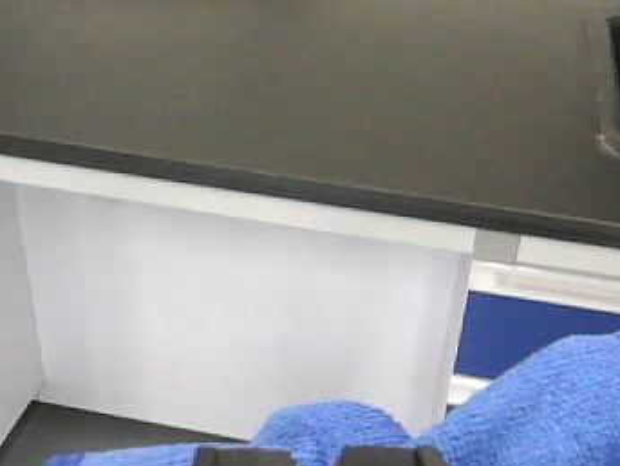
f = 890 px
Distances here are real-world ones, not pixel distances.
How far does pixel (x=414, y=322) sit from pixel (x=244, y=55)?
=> about 49.9 centimeters
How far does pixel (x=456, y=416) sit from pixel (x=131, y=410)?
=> about 145.2 centimeters
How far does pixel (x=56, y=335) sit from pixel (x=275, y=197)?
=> about 80.5 centimeters
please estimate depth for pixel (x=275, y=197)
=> about 78.9 centimeters
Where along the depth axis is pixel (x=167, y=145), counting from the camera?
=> about 81.7 centimeters
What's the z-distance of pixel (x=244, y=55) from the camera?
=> about 100.7 centimeters
